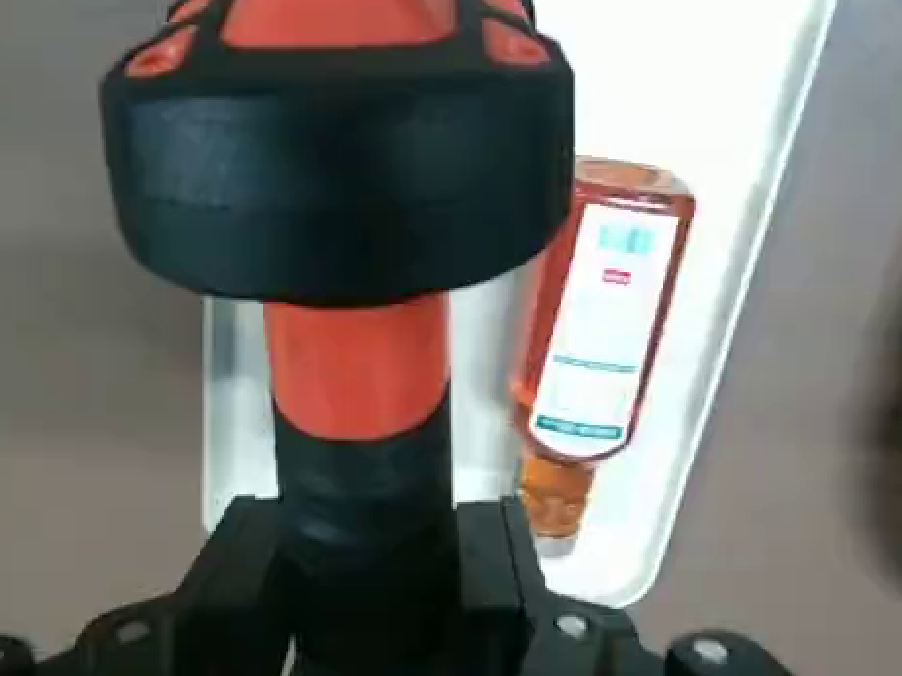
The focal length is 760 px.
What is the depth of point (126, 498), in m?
0.453
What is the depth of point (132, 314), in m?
0.405
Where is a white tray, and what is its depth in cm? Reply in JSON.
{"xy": [687, 4], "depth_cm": 32.8}
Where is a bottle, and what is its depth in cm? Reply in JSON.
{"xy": [604, 279], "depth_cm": 31.6}
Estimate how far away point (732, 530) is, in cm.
43.3
